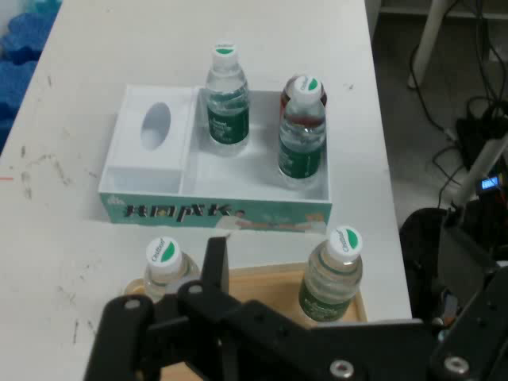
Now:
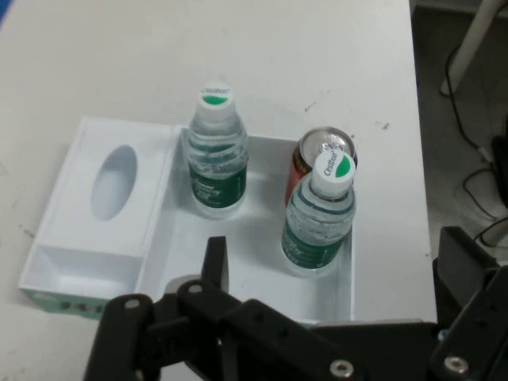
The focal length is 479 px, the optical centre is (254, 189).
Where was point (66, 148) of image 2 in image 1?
[112, 117]
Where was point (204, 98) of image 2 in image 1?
[217, 50]
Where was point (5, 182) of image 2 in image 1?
[70, 142]
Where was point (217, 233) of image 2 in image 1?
[230, 165]
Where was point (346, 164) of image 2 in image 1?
[315, 83]
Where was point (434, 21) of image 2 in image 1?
[398, 28]
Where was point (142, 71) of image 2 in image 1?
[162, 61]
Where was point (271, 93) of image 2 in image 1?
[262, 70]
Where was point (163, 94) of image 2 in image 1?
[180, 76]
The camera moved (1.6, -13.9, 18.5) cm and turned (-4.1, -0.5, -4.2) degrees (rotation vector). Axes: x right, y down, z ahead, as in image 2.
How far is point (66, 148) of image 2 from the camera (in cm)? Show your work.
In image 1: (112, 117)
Lens distortion: small
Without the rotation = (112, 117) rotated by (4.1, 0.5, 4.2) degrees = (122, 72)
Disparity in y = 72 - 148 = -76 px
Pixels from centre = 72 - 189 = -117 px
Depth = (focal length · move down - pixels from centre · move ahead) / disparity = (479 · (-13.9) - (-117) · 18.5) / (-76) = (-6658.1 - (-2164.5)) / (-76) = -4493.6 / (-76) = 59.1 cm
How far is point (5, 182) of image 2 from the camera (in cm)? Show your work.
In image 1: (70, 142)
Lens distortion: small
Without the rotation = (70, 142) rotated by (4.1, 0.5, 4.2) degrees = (78, 94)
Disparity in y = 94 - 182 = -88 px
Pixels from centre = 94 - 189 = -95 px
Depth = (focal length · move down - pixels from centre · move ahead) / disparity = (479 · (-13.9) - (-95) · 18.5) / (-88) = (-6658.1 - (-1757.5)) / (-88) = -4900.6 / (-88) = 55.7 cm
